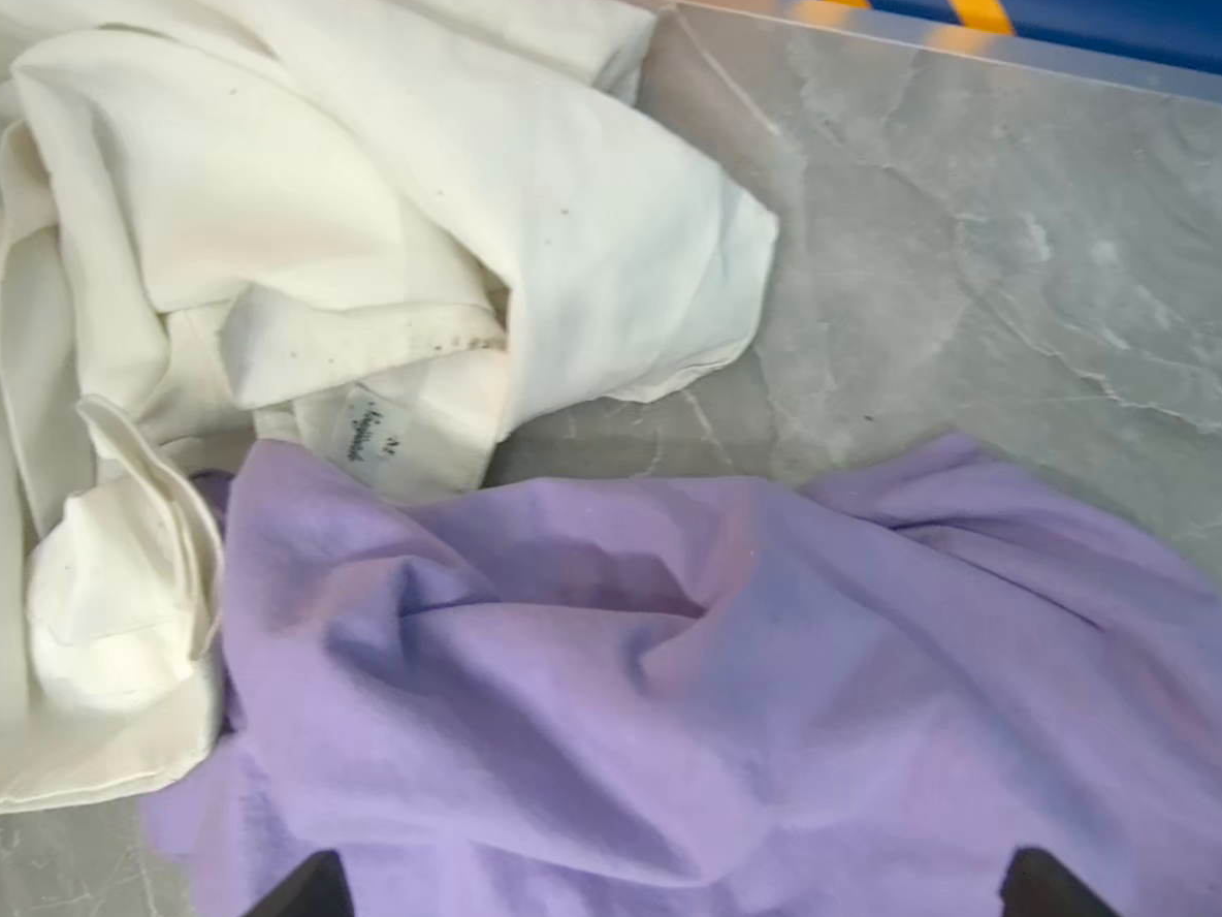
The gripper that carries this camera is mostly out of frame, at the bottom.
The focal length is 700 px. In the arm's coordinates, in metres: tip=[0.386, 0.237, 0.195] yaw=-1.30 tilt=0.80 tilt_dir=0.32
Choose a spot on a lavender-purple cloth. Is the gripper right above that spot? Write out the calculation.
Lavender-purple cloth: pixel (676, 737)
Where the gripper would land: (691, 809)
Offset right in the picture ≈ -0.004 m
Offset up in the picture ≈ 0.019 m
Picture right, in the arm's axes = (cos(yaw), sin(yaw)) = (cos(-1.30), sin(-1.30)) = (0.267, -0.964)
Picture up, in the arm's axes = (-sin(yaw), cos(yaw)) = (0.964, 0.267)
Move = offset right × picture right + offset up × picture up = -0.004 × (0.267, -0.964) + 0.019 × (0.964, 0.267) = (0.017, 0.009) m
Target = tip + move = (0.386, 0.237) + (0.017, 0.009) = (0.403, 0.246) m
Distance to move = √(0.017² + 0.009²) = 0.019 m
Lined up (within 0.02 m)? 0.019 < 0.02, so yes
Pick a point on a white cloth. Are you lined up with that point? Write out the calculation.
White cloth: pixel (215, 153)
Where the gripper would land: (691, 809)
Offset right in the picture ≈ -0.173 m
Offset up in the picture ≈ 0.211 m
Picture right, in the arm's axes = (cos(yaw), sin(yaw)) = (cos(-1.30), sin(-1.30)) = (0.267, -0.964)
Picture up, in the arm's axes = (-sin(yaw), cos(yaw)) = (0.964, 0.267)
Move = offset right × picture right + offset up × picture up = -0.173 × (0.267, -0.964) + 0.211 × (0.964, 0.267) = (0.157, 0.223) m
Target = tip + move = (0.386, 0.237) + (0.157, 0.223) = (0.543, 0.460) m
Distance to move = √(0.157² + 0.223²) = 0.273 m
Lined up (within 0.02 m)? 0.273 ≥ 0.02, so no
